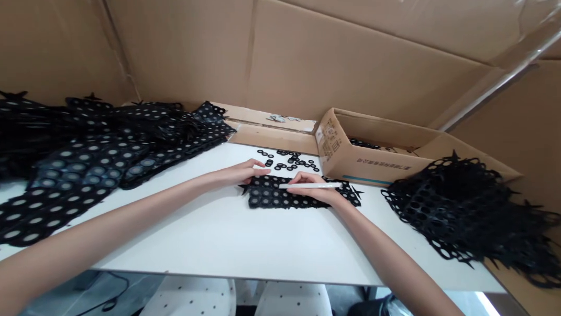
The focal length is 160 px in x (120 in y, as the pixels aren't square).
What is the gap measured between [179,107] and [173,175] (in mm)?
388

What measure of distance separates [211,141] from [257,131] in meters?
0.199

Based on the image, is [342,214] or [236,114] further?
[236,114]

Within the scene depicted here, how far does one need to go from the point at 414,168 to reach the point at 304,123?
51.1cm

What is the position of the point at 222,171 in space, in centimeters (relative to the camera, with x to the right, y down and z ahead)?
(-10.2, 3.2, 30.6)

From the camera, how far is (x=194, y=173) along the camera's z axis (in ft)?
1.245

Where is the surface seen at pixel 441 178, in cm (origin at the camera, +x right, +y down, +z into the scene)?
(40.1, 6.9, 38.1)

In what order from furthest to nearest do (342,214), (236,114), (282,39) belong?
1. (236,114)
2. (282,39)
3. (342,214)

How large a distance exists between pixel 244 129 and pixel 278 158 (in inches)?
8.49

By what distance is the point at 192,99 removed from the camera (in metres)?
0.586

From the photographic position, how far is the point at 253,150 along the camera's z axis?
0.513 m

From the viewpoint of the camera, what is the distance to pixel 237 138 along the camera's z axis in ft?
1.816

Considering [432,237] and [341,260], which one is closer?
[341,260]

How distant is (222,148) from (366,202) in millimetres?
438

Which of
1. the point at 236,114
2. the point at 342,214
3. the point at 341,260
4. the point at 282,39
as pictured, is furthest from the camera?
the point at 236,114

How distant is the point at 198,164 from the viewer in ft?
1.342

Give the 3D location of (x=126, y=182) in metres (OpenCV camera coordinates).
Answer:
(-0.277, 0.058, 0.325)

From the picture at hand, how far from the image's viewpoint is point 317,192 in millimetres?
348

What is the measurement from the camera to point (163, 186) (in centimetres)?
33.9

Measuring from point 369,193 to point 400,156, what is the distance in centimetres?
16.1

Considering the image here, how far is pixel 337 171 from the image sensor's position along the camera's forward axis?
42.9 centimetres

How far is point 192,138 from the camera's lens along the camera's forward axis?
1.433 feet
